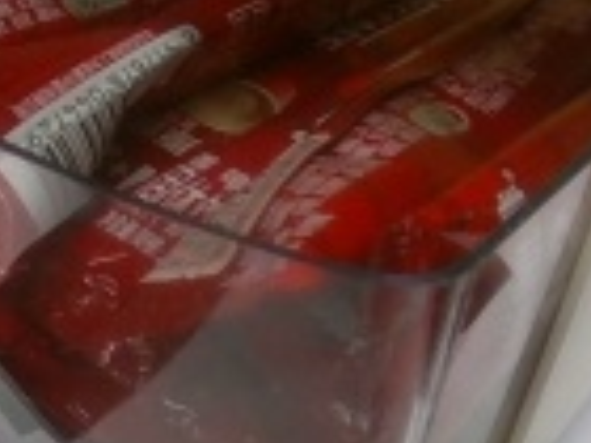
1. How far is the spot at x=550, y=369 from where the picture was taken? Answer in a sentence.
The spot at x=550, y=369 has a depth from the camera of 8.8 cm.
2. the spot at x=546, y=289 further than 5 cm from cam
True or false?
true
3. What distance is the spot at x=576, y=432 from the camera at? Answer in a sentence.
The range from the camera to the spot at x=576, y=432 is 16.5 cm.
